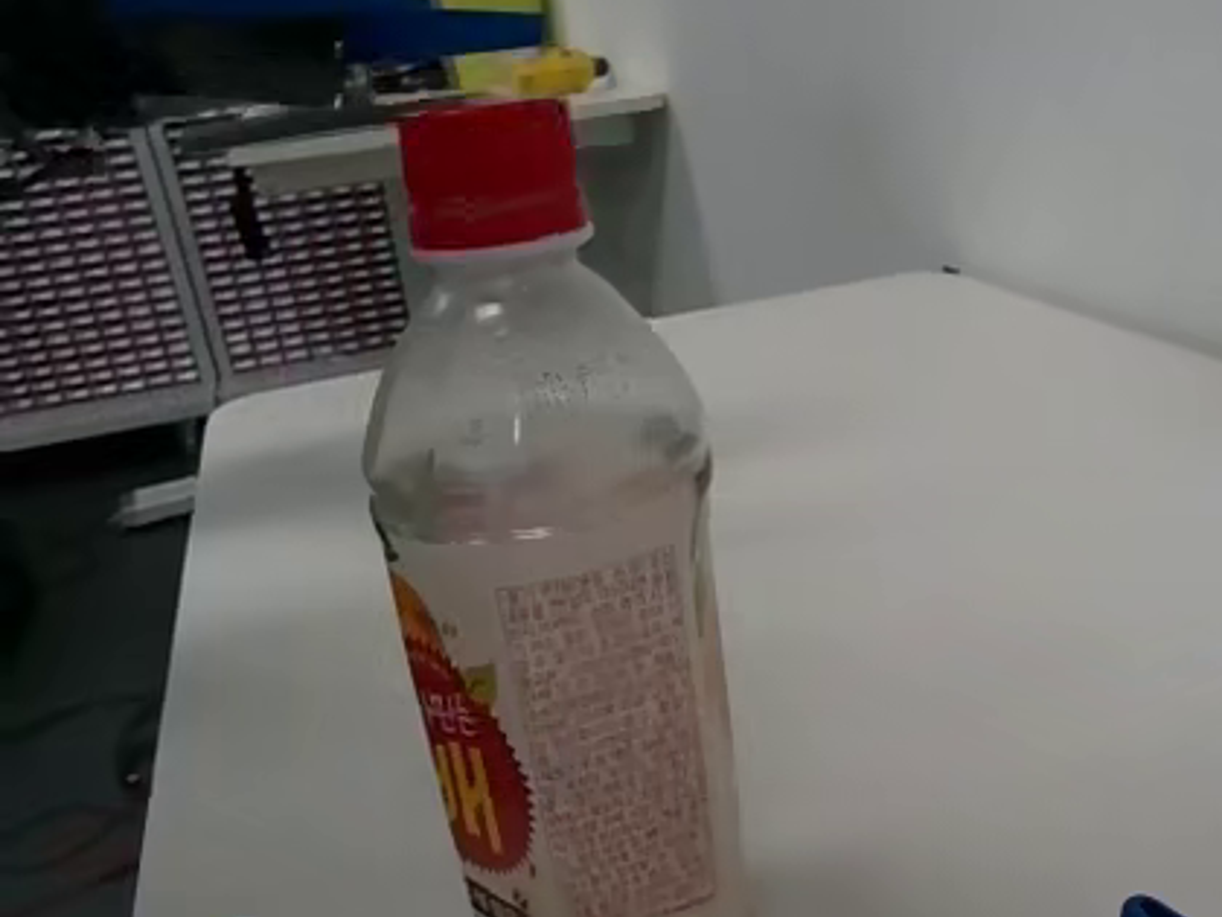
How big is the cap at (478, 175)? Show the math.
Actual size ≈ 2.9 cm
Opposite edges: (404, 185), (575, 163)
Size in pixels = √((575 − 404)² + (185 − 163)²) = 172 px
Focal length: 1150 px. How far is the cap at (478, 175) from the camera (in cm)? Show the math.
Distance = focal length × actual size / size in pixels = 1150 × 2.9 / 172 = 19.4 cm
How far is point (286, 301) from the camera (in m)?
3.136
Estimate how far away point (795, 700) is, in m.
0.403
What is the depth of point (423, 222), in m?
0.195
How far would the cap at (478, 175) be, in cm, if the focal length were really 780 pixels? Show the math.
Distance = focal length × actual size / size in pixels = 780 × 2.9 / 172 = 13.2 cm
